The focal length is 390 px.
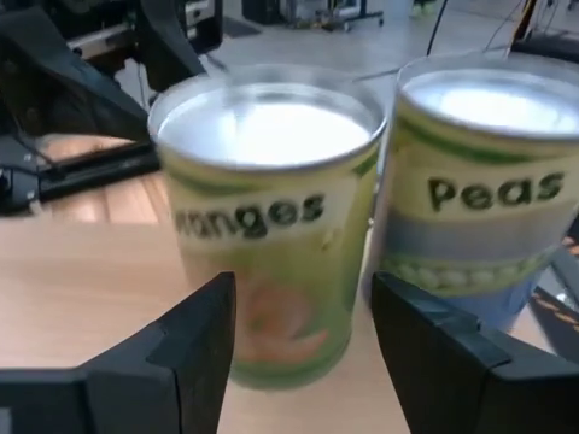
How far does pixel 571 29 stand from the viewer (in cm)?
343.4

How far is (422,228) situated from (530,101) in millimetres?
51

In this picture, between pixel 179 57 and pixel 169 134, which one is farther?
pixel 179 57

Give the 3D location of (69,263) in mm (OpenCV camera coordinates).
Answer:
(-118, 25, 204)

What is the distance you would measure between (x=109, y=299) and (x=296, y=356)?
0.335 ft

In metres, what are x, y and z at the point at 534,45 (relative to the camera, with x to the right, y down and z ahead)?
(1.122, -0.787, 1.833)

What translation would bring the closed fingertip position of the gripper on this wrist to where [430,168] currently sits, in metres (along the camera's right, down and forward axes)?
(0.037, -0.034, 0.010)

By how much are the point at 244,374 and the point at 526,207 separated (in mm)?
110

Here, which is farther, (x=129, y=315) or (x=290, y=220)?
(x=129, y=315)

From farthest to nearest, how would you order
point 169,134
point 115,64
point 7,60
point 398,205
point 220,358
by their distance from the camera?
point 115,64, point 7,60, point 398,205, point 169,134, point 220,358

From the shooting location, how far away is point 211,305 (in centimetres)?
8.1

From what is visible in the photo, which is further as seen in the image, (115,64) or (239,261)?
(115,64)

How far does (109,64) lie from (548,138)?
0.22m

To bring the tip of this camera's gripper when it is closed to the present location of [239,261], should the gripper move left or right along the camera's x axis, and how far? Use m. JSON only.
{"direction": "left", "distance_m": 0.019}

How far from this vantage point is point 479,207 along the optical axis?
0.391ft

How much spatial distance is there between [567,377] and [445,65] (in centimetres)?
12.9

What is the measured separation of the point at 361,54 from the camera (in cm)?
334.3

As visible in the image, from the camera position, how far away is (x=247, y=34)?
3872 mm

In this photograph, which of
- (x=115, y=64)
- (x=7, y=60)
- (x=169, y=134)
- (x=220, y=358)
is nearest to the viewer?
(x=220, y=358)

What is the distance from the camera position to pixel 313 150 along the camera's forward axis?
0.340ft

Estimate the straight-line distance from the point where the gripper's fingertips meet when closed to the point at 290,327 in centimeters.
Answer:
2.3

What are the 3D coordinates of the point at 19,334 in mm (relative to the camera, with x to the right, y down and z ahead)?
(-121, 53, 168)

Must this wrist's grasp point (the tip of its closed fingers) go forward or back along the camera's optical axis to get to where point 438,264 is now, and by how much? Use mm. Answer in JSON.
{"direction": "forward", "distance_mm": 28}

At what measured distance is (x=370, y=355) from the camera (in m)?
0.16

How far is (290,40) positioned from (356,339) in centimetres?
390.5

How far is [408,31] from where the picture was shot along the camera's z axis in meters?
3.86

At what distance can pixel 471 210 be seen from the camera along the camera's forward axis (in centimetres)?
12.0
